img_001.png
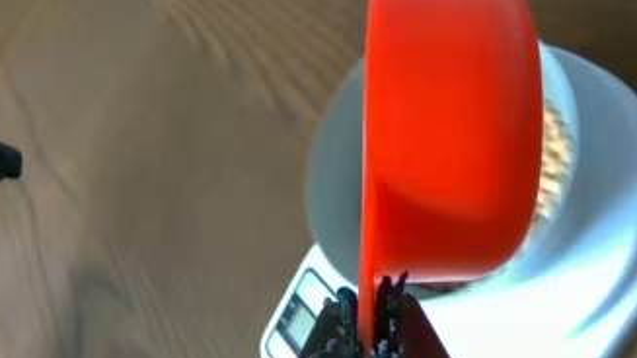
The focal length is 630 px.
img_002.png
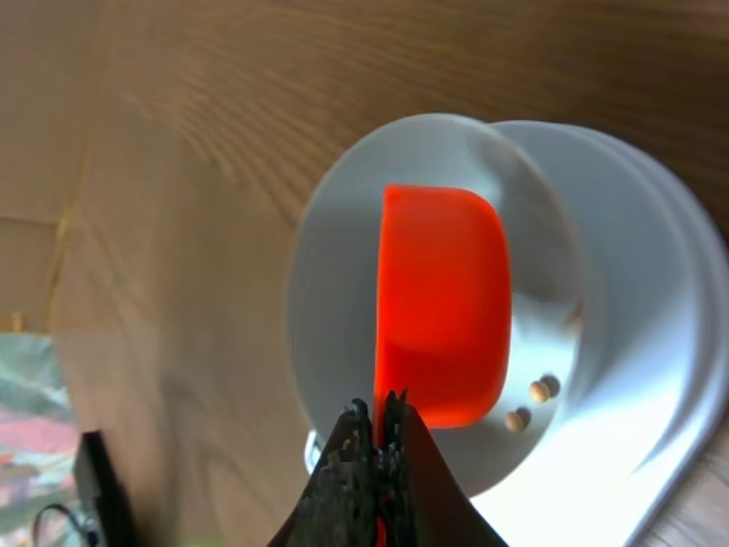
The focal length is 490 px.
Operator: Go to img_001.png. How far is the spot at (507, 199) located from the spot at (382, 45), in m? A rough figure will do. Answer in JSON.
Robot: {"value_m": 0.03}
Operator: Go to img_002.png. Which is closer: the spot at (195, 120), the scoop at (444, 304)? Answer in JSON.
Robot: {"value": "scoop at (444, 304)"}
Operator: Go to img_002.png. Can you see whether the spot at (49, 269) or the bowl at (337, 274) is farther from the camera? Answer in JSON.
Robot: {"value": "spot at (49, 269)"}
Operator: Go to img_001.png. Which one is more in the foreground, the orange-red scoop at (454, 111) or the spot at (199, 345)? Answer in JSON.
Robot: {"value": "orange-red scoop at (454, 111)"}
